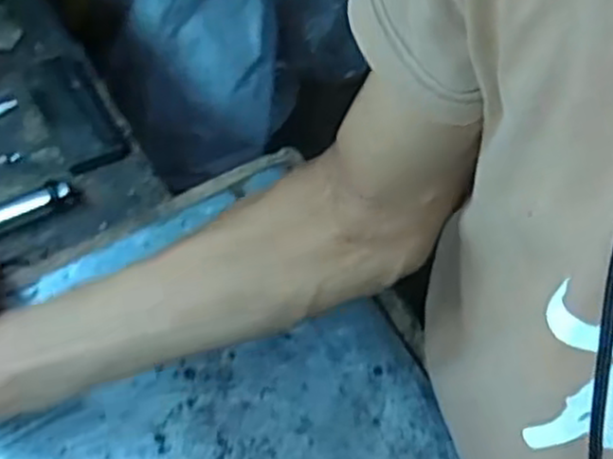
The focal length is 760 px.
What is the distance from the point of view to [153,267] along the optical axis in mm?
455

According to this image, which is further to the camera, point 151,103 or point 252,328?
point 151,103

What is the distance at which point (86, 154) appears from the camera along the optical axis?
71.2cm

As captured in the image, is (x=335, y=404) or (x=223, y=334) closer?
(x=223, y=334)

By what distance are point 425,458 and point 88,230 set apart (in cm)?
34.6

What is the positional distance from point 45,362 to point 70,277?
0.17m

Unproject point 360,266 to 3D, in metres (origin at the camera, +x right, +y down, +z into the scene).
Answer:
(0.031, 0.021, 0.429)

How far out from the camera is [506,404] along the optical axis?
14.10 inches

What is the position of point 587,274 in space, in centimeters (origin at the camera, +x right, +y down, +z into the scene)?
(10.5, 1.7, 27.7)

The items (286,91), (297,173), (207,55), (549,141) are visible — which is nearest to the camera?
(549,141)

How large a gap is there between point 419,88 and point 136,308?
22.5cm

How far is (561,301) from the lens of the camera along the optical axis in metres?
0.29

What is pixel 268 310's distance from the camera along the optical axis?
442mm

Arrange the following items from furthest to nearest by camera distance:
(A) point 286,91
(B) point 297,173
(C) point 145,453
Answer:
1. (A) point 286,91
2. (C) point 145,453
3. (B) point 297,173

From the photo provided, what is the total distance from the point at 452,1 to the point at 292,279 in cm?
20.7

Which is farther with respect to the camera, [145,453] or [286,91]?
[286,91]

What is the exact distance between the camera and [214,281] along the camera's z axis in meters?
0.44

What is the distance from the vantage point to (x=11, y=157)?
0.72 m

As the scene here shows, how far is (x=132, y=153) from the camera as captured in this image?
0.72 metres

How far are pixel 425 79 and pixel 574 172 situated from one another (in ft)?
0.25

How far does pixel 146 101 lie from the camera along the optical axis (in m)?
1.33

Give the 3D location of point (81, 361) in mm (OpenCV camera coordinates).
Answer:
(-129, 76, 457)

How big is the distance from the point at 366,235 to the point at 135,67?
986mm
